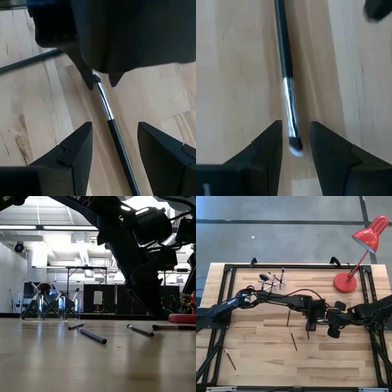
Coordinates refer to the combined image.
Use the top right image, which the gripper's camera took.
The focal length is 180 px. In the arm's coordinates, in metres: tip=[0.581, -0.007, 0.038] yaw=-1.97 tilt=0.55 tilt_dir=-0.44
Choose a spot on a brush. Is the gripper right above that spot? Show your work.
Brush: at (286, 76)
Where the gripper would land: (297, 131)
Offset right in the picture ~ -0.007 m
Offset up in the picture ~ 0.038 m
Picture right, in the arm's axes = (cos(yaw), sin(yaw)) = (cos(-1.97), sin(-1.97)) = (-0.389, -0.921)
Picture up, in the arm's axes = (-sin(yaw), cos(yaw)) = (0.921, -0.389)
Move = offset right * picture right + offset up * picture up = -0.007 * (-0.389, -0.921) + 0.038 * (0.921, -0.389) = (0.038, -0.008) m
Target = tip + move = (0.581, -0.007) + (0.038, -0.008) = (0.619, -0.015) m
Length of the move = sqrt(0.038**2 + (-0.008)**2) = 0.039 m
Lined up (within 0.02 m)? 0.039 >= 0.02, so no
